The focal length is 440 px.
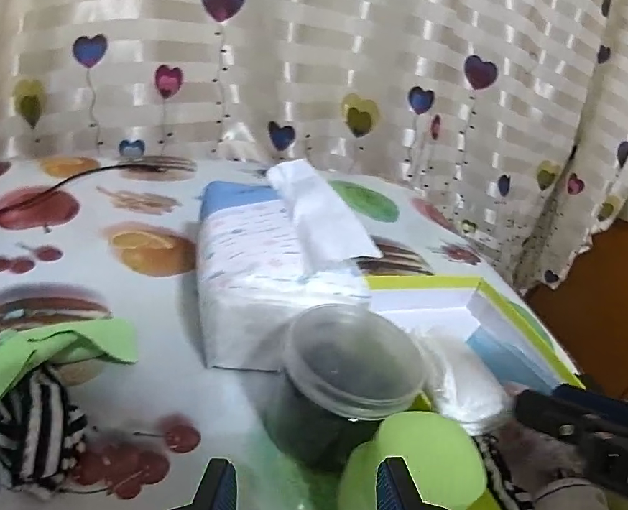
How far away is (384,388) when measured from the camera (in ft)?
0.621

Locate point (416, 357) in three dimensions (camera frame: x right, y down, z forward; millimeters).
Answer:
(52, 50, 214)

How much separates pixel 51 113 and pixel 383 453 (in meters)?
0.595

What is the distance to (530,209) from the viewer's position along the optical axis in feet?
3.093

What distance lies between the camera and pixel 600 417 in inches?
6.05

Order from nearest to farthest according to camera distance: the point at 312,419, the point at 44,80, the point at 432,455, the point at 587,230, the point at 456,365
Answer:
the point at 432,455 → the point at 312,419 → the point at 456,365 → the point at 44,80 → the point at 587,230

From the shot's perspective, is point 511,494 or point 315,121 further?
point 315,121

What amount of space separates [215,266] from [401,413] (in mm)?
128

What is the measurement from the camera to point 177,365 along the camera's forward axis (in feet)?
0.798

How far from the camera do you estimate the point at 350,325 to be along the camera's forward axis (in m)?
0.222

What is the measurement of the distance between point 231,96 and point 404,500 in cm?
65.0

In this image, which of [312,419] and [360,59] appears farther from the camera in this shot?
[360,59]

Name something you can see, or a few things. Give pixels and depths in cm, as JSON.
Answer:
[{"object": "fruit-print table", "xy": [32, 271], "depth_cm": 28.1}, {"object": "green cloth", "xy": [44, 348], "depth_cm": 16.9}]

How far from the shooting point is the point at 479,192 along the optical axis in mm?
873

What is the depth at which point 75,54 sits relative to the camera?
0.480 meters

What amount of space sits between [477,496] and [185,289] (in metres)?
0.235

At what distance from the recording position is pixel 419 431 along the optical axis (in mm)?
170

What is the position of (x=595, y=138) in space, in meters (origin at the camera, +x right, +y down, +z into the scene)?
(0.607, -0.291, 0.814)
